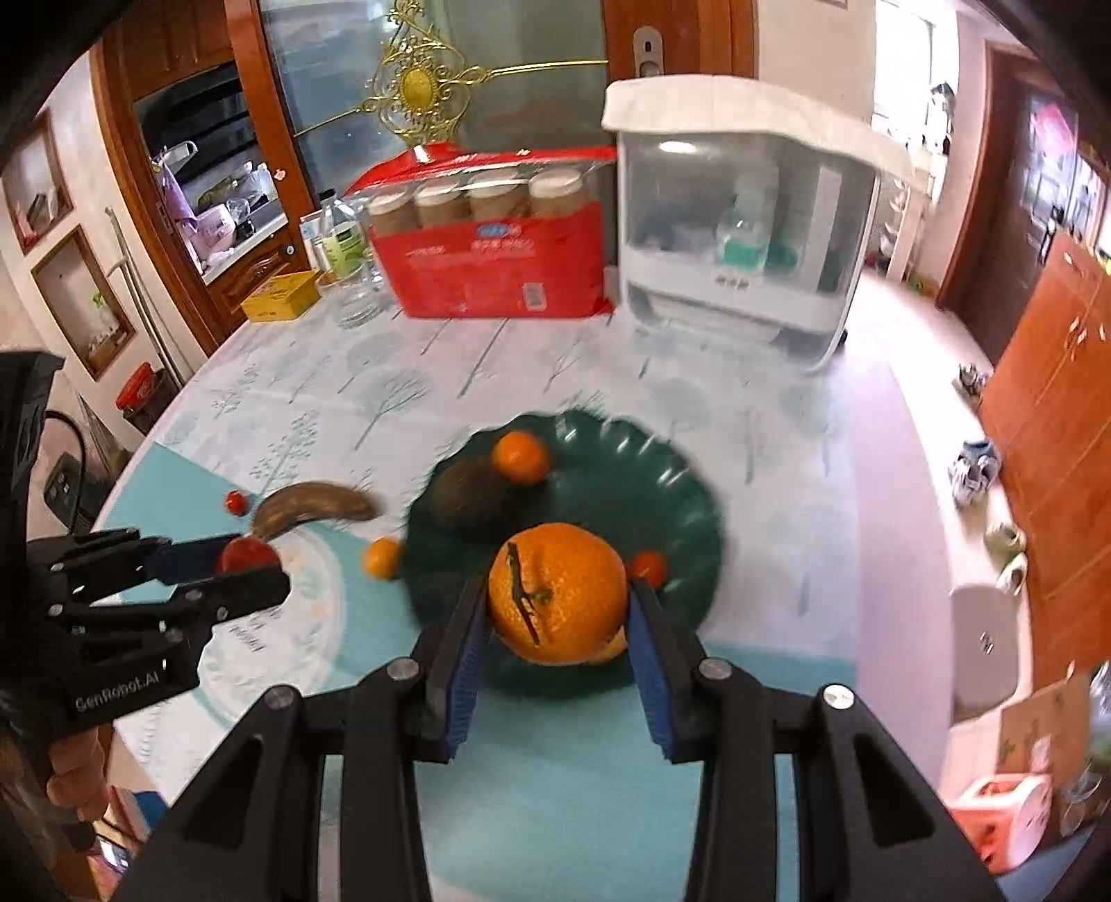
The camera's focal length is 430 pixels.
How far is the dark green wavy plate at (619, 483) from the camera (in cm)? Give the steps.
Physical size ~ 24.0 cm
Edges: (408, 518), (721, 518)
Apparent size = 721 - 408 = 313 px
Distance = focal length * physical size / apparent size = 430 * 24.0 / 313 = 33.0 cm
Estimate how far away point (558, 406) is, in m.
0.414
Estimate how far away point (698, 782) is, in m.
0.211
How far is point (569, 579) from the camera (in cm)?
10.7
